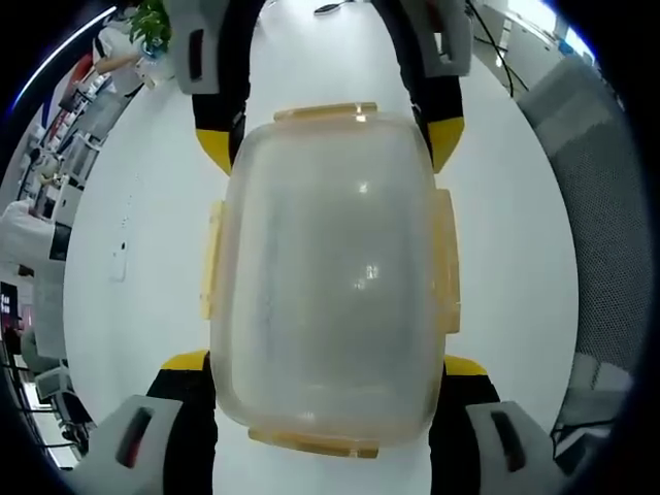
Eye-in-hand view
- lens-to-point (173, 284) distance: 19.5 centimeters
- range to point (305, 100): 21.6 centimeters
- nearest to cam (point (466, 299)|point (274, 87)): Point (466, 299)
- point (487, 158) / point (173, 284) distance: 35.3 centimeters
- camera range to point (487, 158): 15.8 centimeters
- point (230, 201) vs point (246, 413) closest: Point (246, 413)
